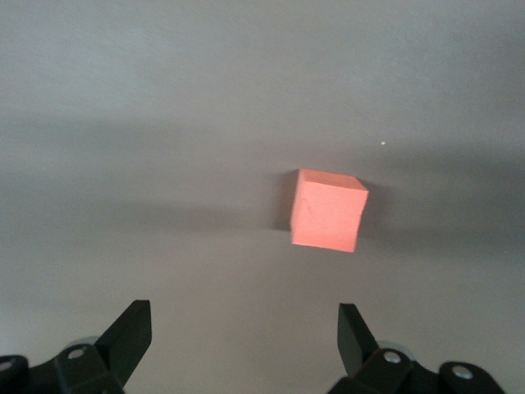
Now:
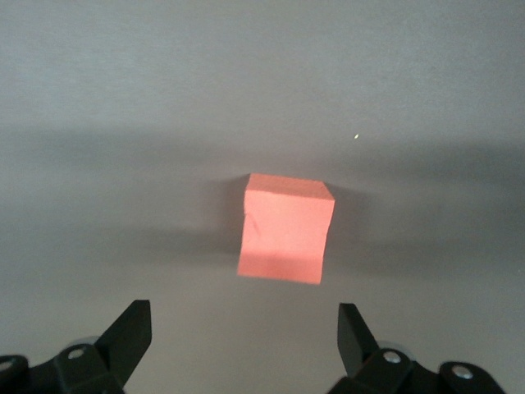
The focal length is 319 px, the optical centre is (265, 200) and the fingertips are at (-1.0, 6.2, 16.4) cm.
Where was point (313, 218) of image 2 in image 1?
[351, 204]
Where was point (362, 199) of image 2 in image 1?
[385, 192]
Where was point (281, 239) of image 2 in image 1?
[327, 219]
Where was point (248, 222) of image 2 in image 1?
[304, 205]
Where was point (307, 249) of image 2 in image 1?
[345, 226]
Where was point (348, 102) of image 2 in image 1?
[377, 116]
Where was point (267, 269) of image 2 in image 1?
[316, 240]
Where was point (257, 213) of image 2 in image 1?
[311, 199]
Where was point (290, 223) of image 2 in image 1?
[335, 207]
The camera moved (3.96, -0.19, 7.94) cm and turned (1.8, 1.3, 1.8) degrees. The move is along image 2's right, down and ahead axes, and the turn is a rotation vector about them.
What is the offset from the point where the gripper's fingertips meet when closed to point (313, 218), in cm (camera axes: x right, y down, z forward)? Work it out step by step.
In image 1: (351, 204)
Lens distortion: small
With the camera's turn undone = (351, 204) rotated by (-1.8, -1.3, -1.8) degrees = (344, 211)
Disparity in x = 344 − 313 = 31 px
Pixels from centre = 344 − 265 = 79 px
Depth = (focal length × move right − pixels from centre × move ahead) / disparity = (319 × 3.96 − 79 × 7.94) / 31 = (1263.24 − 627.26) / 31 = 635.98 / 31 = 20.5 cm
Right of the camera = (x − centre x) × depth / focal length = (313 − 265) × 20.5 / 319 = 3.1 cm
Down from the camera = (y − centre y) × depth / focal length = (218 − 200) × 20.5 / 319 = 1.2 cm
Offset = (right, down, depth) − fingertips = (3.1, 1.2, 20.5) − (-1.0, 6.2, 16.4) = (4.1, -5.0, 4.1) cm
If I closed now, would that point be between the fingertips? no
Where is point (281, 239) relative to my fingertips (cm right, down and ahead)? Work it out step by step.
In image 1: (327, 219)
Lens distortion: small
With the camera's turn undone = (327, 219) rotated by (-1.8, -1.3, -1.8) degrees = (320, 227)
Disparity in x = 320 − 281 = 39 px
Pixels from centre = 320 − 265 = 55 px
Depth = (focal length × move right − pixels from centre × move ahead) / disparity = (319 × 3.96 − 55 × 7.94) / 39 = (1263.24 − 436.7) / 39 = 826.54 / 39 = 21.2 cm
Right of the camera = (x − centre x) × depth / focal length = (281 − 265) × 21.2 / 319 = 1.1 cm
Down from the camera = (y − centre y) × depth / focal length = (239 − 200) × 21.2 / 319 = 2.6 cm
Offset = (right, down, depth) − fingertips = (1.1, 2.6, 21.2) − (-1.0, 6.2, 16.4) = (2.1, -3.6, 4.8) cm
If I closed now, would that point be between the fingertips? no
